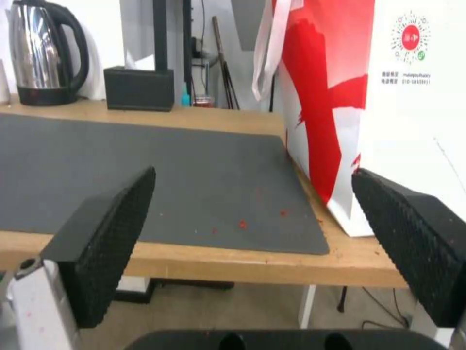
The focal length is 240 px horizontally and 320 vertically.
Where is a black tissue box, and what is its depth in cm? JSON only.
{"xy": [131, 89], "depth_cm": 76.5}
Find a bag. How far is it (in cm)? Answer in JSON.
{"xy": [373, 72], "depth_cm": 27.9}
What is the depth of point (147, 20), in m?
0.97
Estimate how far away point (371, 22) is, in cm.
27.1
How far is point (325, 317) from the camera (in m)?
1.25
